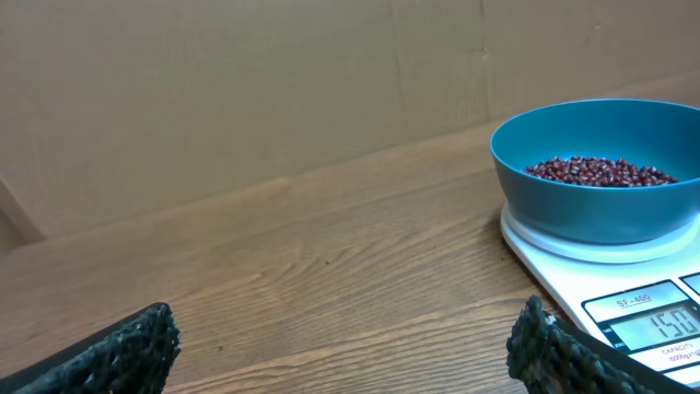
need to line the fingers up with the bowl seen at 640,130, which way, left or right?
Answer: Right
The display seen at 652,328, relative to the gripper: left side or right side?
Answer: Right
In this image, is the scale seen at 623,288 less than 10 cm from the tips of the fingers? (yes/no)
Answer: No
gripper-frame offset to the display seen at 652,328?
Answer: 19.4 cm to the right; 10.2 cm down; 9.5 cm forward
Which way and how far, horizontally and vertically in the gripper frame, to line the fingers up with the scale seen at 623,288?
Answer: 19.5 cm to the right; 9.6 cm down
